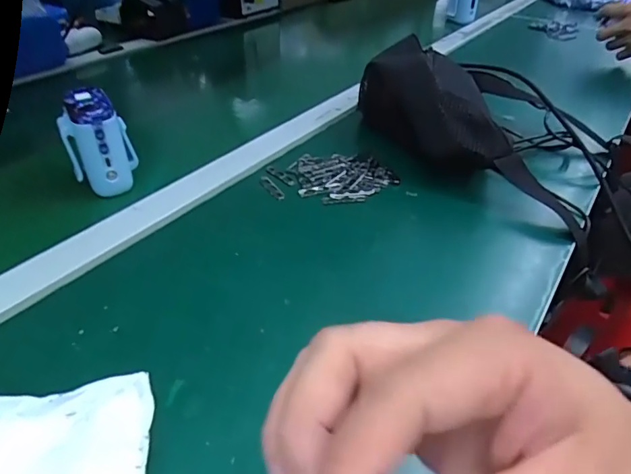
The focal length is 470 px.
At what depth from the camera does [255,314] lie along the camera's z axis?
32.7cm

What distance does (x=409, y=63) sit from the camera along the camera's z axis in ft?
1.655

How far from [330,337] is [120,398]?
0.175m

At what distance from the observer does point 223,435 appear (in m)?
0.254

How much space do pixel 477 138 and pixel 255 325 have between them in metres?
0.268

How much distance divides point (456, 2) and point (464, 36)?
0.173 metres

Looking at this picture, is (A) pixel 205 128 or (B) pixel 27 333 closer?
(B) pixel 27 333

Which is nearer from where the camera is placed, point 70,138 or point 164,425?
point 164,425

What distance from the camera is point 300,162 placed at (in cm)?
49.7

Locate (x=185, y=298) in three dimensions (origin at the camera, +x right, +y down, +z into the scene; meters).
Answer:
(-0.095, 0.045, 0.343)

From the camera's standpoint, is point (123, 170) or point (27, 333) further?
point (123, 170)

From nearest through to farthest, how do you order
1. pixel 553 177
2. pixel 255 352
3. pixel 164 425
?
pixel 164 425, pixel 255 352, pixel 553 177

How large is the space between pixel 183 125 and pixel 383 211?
791 millimetres

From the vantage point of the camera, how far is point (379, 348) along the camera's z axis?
143 millimetres

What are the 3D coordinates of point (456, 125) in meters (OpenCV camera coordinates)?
(0.130, -0.103, 0.432)

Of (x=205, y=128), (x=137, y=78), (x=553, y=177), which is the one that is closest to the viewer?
(x=553, y=177)

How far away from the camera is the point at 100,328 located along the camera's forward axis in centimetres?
31.3

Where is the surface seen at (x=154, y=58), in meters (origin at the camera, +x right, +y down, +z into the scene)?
(-0.307, -0.341, 0.895)

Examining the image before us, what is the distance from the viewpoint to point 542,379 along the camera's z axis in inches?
5.09

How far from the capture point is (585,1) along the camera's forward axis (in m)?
1.041

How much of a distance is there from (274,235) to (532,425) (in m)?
0.290

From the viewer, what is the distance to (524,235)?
0.420 meters

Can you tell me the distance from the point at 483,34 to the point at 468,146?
60.9cm
